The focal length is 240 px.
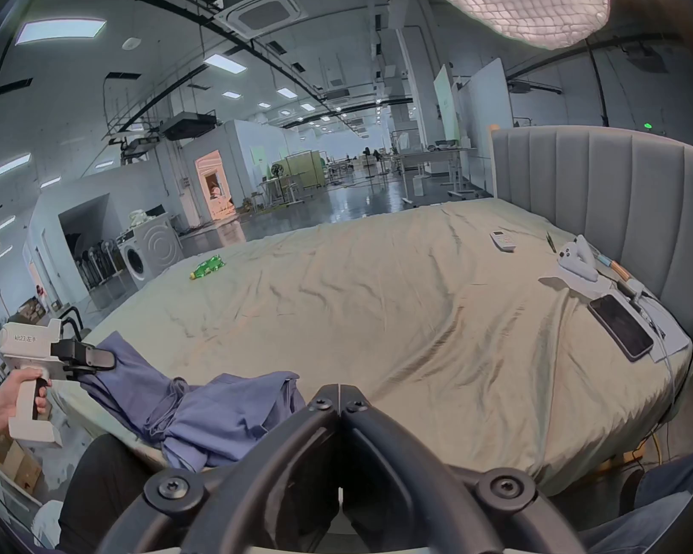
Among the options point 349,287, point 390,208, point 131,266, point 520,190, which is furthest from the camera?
point 390,208

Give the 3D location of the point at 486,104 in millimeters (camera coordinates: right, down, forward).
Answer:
(1814, -2231, 2264)

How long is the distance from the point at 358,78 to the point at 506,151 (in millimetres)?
7626

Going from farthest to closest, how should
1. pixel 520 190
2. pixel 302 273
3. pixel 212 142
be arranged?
pixel 212 142 > pixel 520 190 > pixel 302 273

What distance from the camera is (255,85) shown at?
5.551 meters

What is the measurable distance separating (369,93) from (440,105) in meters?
3.765

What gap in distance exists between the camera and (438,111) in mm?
4610

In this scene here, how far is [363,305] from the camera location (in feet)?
1.661

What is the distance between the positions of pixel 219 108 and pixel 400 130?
18.413 feet

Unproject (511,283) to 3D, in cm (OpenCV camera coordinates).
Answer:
(36.1, 1.2, 45.1)

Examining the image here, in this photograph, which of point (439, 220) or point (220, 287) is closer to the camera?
point (220, 287)

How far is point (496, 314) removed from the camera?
1.266 feet

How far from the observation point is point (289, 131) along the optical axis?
21.971 feet

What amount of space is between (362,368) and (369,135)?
7576 mm

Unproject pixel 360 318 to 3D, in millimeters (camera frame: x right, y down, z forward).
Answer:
(29, 82, 469)

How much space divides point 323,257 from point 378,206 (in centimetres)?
319.1

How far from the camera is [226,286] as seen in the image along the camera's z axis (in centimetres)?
76.3

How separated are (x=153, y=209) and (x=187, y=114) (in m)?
2.955

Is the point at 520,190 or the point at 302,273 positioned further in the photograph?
the point at 520,190

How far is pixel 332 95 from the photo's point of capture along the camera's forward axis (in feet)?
20.557

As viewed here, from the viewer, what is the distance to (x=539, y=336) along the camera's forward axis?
0.309 m

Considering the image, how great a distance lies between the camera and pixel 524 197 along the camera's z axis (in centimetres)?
79.9

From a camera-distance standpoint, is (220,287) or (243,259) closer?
(220,287)
